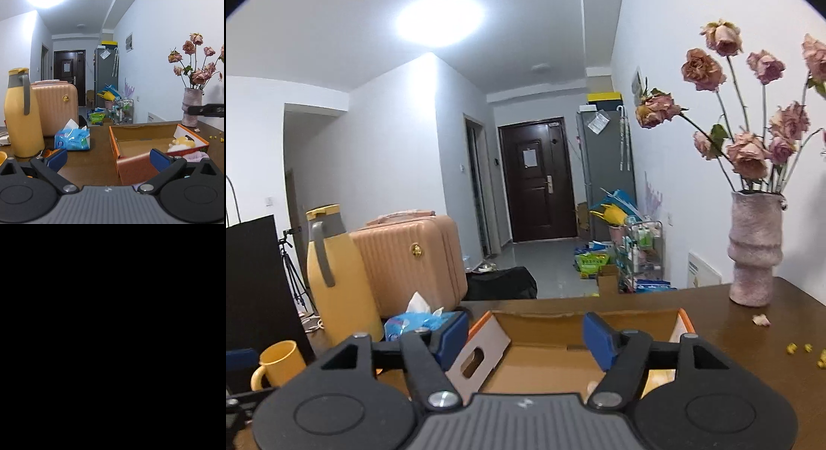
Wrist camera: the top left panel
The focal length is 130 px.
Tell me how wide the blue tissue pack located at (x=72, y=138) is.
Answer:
12.9 cm
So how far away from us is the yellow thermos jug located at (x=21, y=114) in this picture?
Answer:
35.6 cm
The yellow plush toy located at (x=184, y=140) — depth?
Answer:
42.1 cm
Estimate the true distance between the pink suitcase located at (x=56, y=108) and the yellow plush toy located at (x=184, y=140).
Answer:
52.5 cm
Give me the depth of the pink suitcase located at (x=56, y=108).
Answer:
52.9 cm
